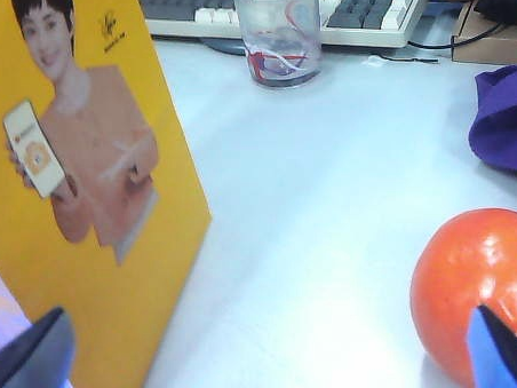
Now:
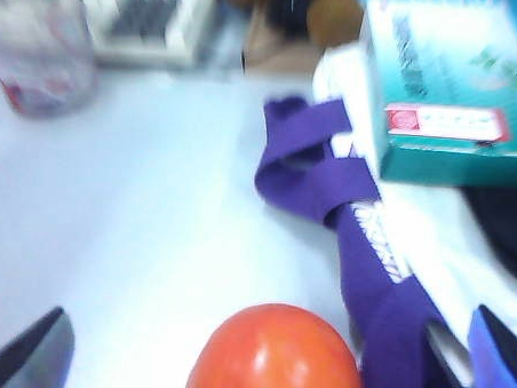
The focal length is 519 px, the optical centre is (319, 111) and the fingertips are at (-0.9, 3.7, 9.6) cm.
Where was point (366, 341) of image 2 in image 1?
out of view
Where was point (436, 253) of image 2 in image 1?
out of view
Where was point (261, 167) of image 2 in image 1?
[476, 122]
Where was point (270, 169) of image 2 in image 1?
[485, 127]
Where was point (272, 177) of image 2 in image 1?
[487, 136]
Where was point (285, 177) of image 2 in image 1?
[501, 136]
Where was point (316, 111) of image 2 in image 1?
out of view
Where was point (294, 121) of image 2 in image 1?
[513, 77]
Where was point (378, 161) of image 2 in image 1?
out of view
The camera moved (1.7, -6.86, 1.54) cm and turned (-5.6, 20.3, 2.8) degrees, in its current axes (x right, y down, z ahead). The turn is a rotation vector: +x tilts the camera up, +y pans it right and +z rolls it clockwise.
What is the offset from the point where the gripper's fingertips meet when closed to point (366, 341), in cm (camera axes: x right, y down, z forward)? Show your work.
Same point in image 1: out of view, so can't triangulate
Depth by eye ≈ 25.4 cm
Right of the camera = (x − centre x) × depth / focal length = (366 − 319) × 25.4 / 519 = 2.3 cm
Down from the camera = (y − centre y) × depth / focal length = (341 − 111) × 25.4 / 519 = 11.3 cm
From the fingertips = (right, down, depth) − fingertips = (2.3, 11.3, 25.4) − (-0.9, 3.7, 9.6) = (3.2, 7.6, 15.8) cm
Between the fingers? no
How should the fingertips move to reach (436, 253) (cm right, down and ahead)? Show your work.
Same point in image 1: out of view, so can't triangulate
Depth by eye ≈ 28.7 cm
Right of the camera = (x − centre x) × depth / focal length = (436 − 319) × 28.7 / 519 = 6.5 cm
Down from the camera = (y − centre y) × depth / focal length = (253 − 111) × 28.7 / 519 = 7.9 cm
From the fingertips = (right, down, depth) − fingertips = (6.5, 7.9, 28.7) − (-0.9, 3.7, 9.6) = (7.4, 4.2, 19.1) cm
Between the fingers? no
